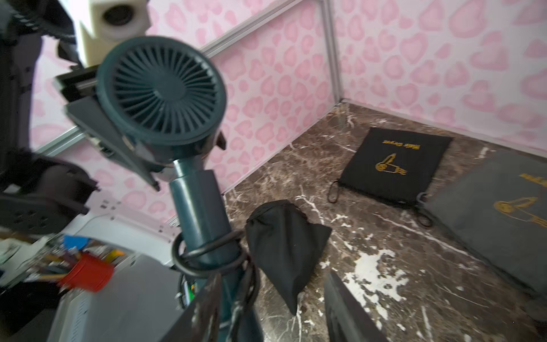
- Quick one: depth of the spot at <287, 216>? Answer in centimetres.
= 46.5
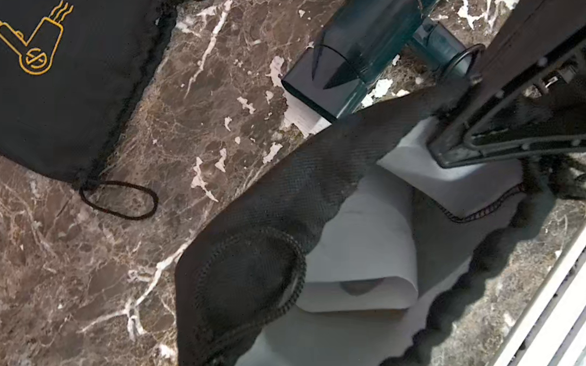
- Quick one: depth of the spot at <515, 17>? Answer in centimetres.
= 13.1
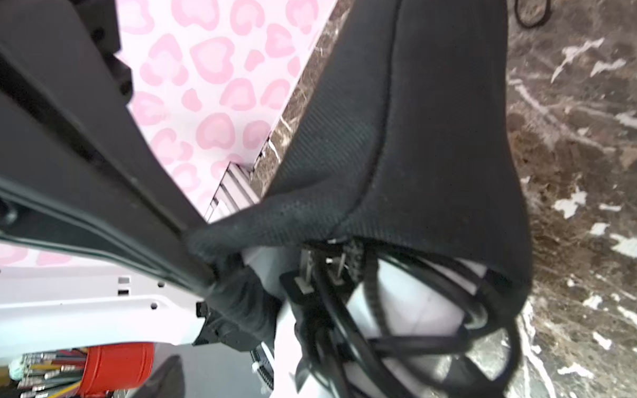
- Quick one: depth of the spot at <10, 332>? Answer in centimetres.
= 25.2
